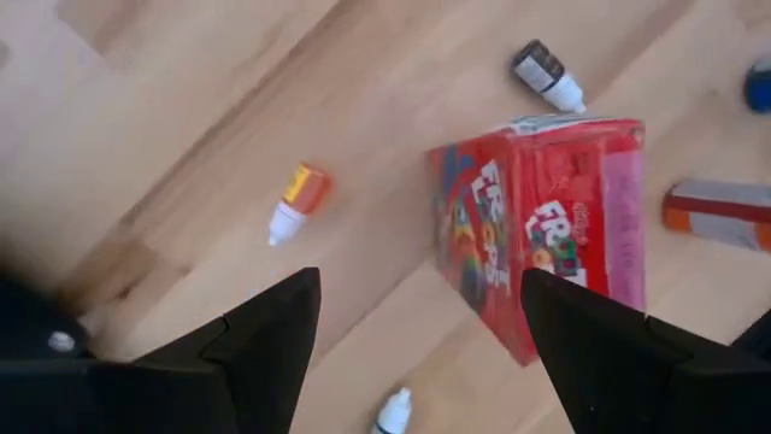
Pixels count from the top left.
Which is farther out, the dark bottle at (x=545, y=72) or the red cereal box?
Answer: the dark bottle
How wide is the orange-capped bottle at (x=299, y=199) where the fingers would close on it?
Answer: roughly 0.017 meters
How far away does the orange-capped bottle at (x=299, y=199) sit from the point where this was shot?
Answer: roughly 0.207 meters
